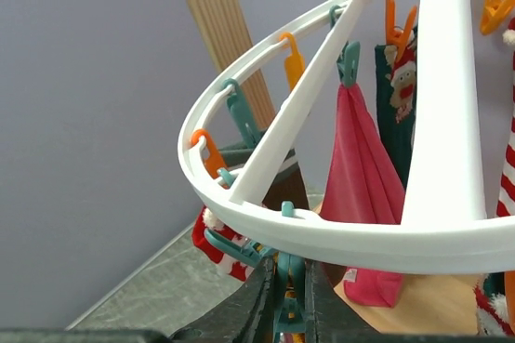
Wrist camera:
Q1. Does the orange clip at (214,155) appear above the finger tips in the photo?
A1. Yes.

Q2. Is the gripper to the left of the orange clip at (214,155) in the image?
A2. no

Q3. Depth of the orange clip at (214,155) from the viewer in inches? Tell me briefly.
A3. Its depth is about 9.2 inches.

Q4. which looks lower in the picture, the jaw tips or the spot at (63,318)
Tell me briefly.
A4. The spot at (63,318) is lower in the picture.

